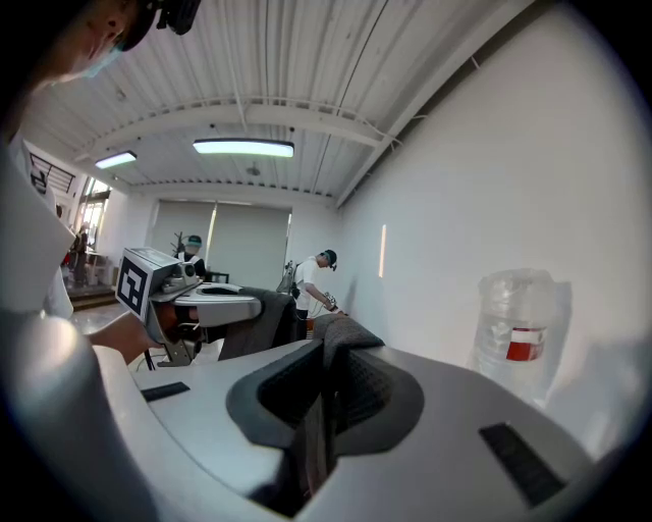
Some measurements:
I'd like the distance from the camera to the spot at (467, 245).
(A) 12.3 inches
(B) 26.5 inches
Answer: B
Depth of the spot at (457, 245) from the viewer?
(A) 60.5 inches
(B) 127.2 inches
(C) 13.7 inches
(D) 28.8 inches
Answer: D
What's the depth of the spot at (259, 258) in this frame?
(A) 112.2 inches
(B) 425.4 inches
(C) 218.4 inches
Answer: A
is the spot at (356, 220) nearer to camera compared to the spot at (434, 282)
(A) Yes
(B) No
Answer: B
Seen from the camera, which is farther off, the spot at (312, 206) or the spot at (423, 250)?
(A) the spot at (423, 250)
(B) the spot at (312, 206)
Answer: B
